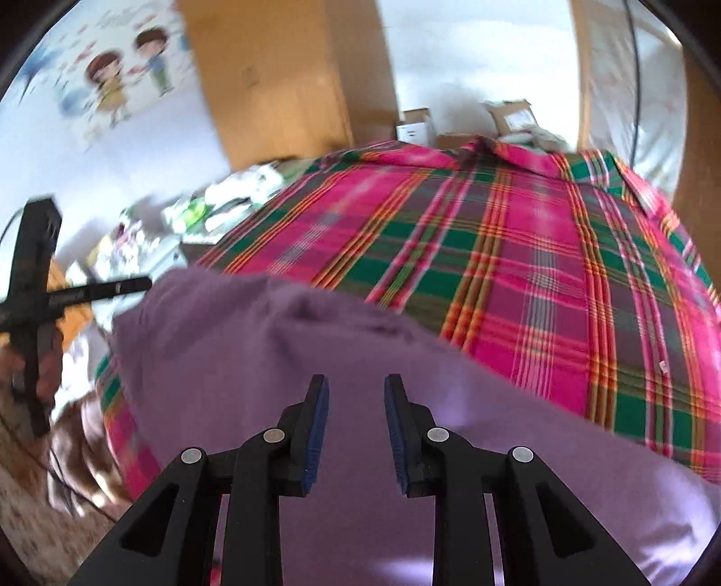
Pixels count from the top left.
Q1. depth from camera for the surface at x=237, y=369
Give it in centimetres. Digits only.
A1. 21.3

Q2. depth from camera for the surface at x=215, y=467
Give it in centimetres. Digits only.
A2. 6.4

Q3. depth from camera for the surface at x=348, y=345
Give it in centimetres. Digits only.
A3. 18.3

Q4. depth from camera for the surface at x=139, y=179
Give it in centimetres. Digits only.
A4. 89.3

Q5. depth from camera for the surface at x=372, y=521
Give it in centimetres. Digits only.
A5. 12.1

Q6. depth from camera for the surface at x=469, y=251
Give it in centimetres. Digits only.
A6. 27.3

